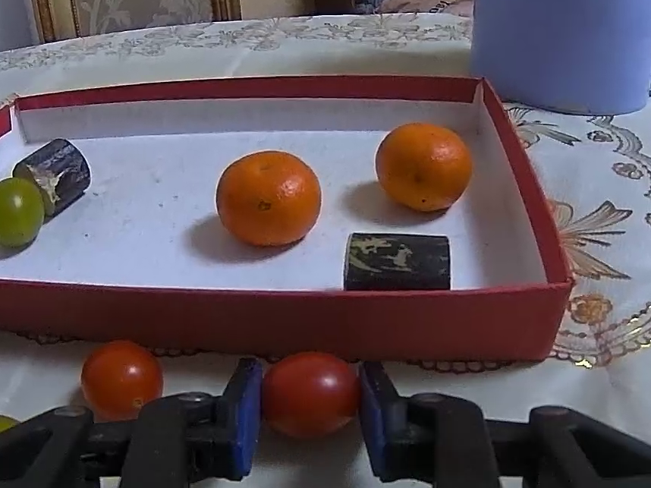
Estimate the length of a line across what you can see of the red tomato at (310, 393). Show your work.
Physical size ≈ 2.2 cm
Opposite edges: (310, 352), (310, 437)
Apparent size = 437 - 352 = 85 px
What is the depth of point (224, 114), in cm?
34.4
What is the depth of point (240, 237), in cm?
23.6
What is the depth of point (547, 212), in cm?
19.4
